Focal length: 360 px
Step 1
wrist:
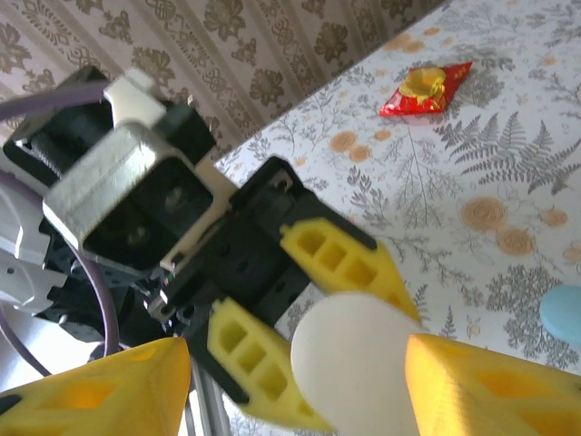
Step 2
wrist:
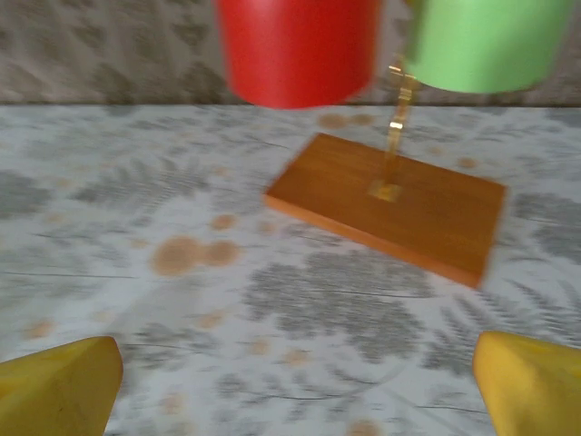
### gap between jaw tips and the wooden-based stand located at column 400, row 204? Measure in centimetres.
26.7 cm

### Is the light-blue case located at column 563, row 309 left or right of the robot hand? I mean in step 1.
Right

